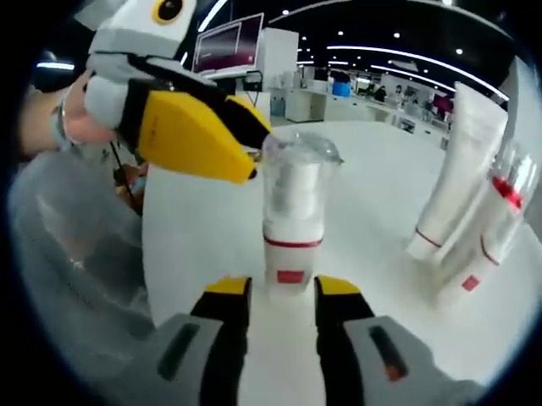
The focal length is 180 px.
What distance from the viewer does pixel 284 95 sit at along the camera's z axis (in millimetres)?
3750

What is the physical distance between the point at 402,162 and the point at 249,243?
42.4cm

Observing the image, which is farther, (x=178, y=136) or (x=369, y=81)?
(x=369, y=81)

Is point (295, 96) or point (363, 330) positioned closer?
point (363, 330)

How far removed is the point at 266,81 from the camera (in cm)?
363.6

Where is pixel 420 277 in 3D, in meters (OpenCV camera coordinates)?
(0.154, 0.087, 0.134)

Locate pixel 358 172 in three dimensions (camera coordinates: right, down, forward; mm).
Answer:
(149, -50, 310)

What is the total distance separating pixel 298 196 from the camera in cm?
7.2

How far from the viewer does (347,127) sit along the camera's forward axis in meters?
0.600

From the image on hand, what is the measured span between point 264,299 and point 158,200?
0.707 ft

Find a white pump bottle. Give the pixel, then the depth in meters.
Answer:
[292, 211], 0.072 meters

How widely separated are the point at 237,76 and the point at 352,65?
580.9 centimetres

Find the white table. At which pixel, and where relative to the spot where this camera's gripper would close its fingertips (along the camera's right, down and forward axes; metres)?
(381, 228), offset (0.117, -0.017, 0.068)

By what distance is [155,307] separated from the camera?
0.351ft

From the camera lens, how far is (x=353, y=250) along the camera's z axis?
0.563ft

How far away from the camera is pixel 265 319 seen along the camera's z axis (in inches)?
4.57

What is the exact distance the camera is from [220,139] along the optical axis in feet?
0.185

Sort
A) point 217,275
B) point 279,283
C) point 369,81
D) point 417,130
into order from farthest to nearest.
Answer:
point 369,81
point 417,130
point 217,275
point 279,283

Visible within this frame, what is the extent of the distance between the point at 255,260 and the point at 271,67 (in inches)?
181.94
